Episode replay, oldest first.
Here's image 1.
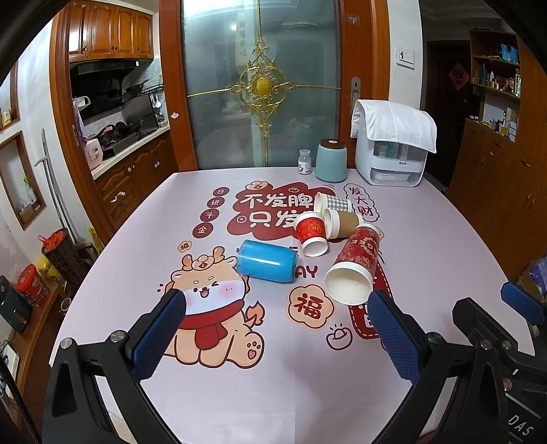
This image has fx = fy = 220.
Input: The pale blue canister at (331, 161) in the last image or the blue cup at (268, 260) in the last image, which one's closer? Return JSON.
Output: {"value": "blue cup"}
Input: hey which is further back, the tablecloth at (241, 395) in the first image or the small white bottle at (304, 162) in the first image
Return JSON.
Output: {"value": "small white bottle"}
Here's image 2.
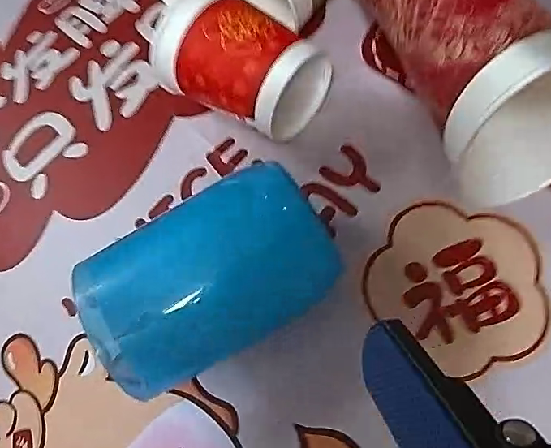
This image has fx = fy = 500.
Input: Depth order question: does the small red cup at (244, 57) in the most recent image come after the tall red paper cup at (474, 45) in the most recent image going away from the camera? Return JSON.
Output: {"value": true}
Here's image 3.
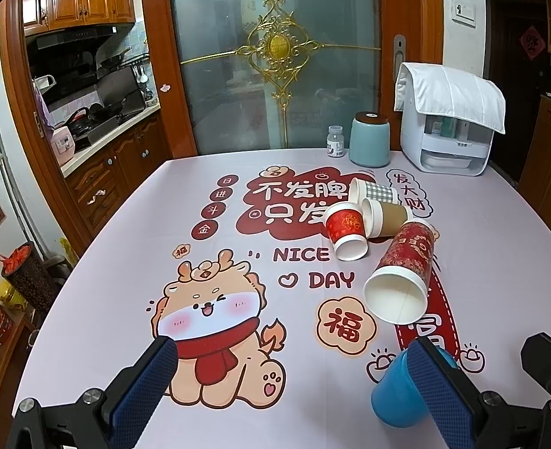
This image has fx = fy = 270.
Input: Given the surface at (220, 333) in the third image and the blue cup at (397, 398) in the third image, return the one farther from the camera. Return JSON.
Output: {"value": "surface at (220, 333) in the third image"}
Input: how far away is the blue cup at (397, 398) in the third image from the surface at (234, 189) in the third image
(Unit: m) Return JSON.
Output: {"value_m": 0.577}
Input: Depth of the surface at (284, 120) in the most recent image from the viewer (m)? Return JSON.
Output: {"value_m": 0.856}
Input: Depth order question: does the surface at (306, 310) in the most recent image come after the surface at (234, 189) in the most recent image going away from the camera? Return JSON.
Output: {"value": false}
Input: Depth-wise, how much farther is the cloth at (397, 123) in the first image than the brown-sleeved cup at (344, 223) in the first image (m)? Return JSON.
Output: {"value_m": 0.100}
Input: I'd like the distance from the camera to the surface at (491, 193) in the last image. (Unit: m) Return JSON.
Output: {"value_m": 0.586}
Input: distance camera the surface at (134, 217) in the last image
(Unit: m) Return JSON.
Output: {"value_m": 0.626}
